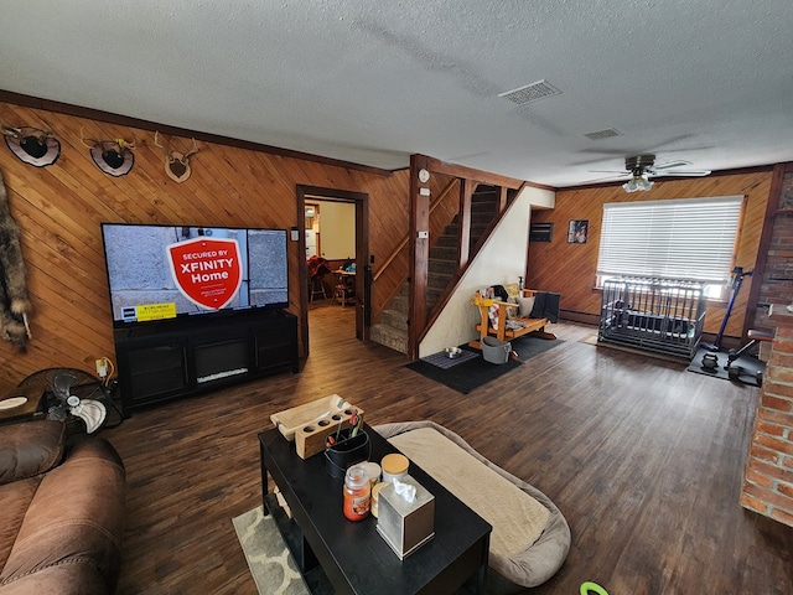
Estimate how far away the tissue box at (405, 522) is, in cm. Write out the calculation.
Edges: (405, 474), (405, 558)
True size ≈ 28.0 cm
Size in the image = 558 − 474 = 84 px
Focal length ≈ 340 px
Distance from the camera = focal length × true size / size in the image = 340 × 28.0 / 84 = 113.3 cm
